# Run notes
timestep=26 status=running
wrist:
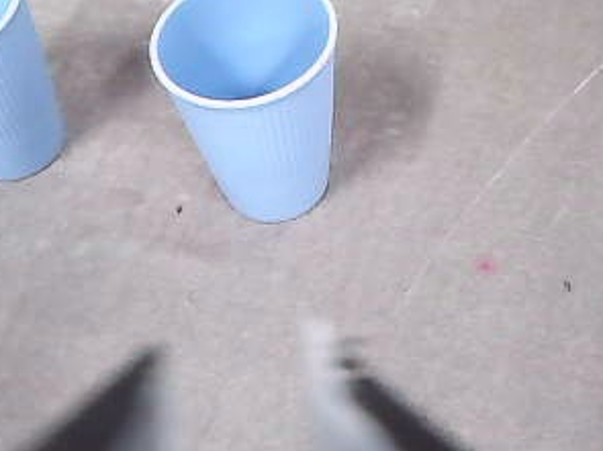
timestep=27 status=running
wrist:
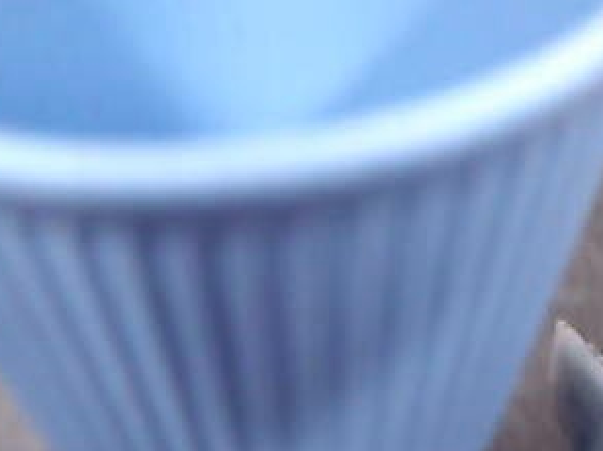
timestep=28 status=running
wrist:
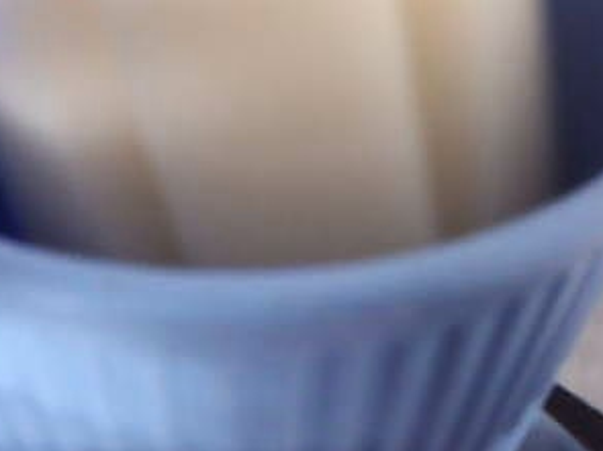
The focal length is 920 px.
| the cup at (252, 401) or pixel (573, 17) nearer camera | The cup at (252, 401) |
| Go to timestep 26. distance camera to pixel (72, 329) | 45cm |
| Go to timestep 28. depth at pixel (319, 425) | 7cm |
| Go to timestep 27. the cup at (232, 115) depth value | 14cm |
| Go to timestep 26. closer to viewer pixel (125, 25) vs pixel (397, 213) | Pixel (397, 213) |
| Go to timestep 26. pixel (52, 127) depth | 49cm |
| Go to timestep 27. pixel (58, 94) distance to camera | 12cm |
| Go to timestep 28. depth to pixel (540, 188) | 10cm |
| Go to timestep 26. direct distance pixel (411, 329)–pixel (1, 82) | 23cm |
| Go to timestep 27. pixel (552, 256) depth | 9cm |
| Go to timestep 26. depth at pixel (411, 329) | 43cm |
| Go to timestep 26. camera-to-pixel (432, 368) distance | 42cm |
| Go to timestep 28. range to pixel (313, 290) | 6cm |
